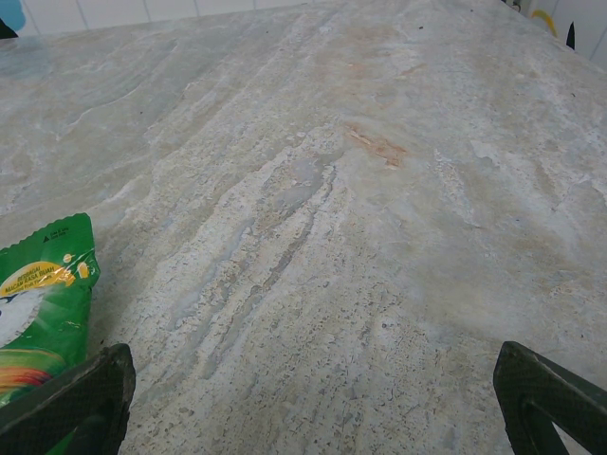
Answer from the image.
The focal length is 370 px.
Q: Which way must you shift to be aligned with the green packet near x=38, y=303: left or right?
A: Left
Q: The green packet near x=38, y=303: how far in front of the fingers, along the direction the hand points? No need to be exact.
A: ~4 cm
